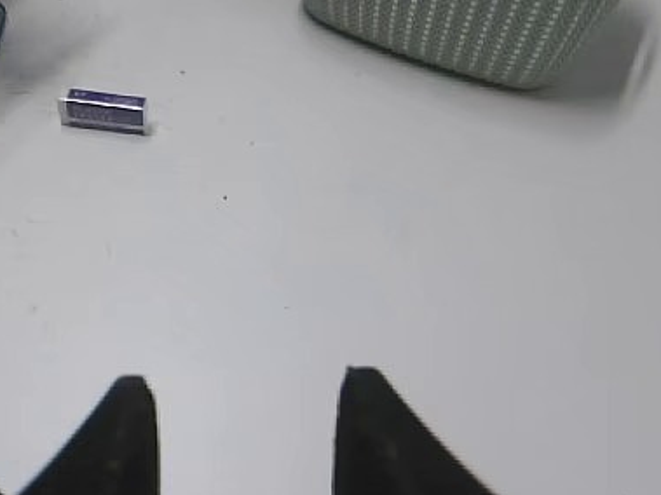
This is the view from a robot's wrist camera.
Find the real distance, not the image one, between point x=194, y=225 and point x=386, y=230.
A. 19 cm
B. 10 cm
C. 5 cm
B. 10 cm
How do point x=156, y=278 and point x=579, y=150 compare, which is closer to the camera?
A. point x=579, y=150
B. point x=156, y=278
B. point x=156, y=278
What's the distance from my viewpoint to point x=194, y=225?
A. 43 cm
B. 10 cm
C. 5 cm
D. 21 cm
A. 43 cm
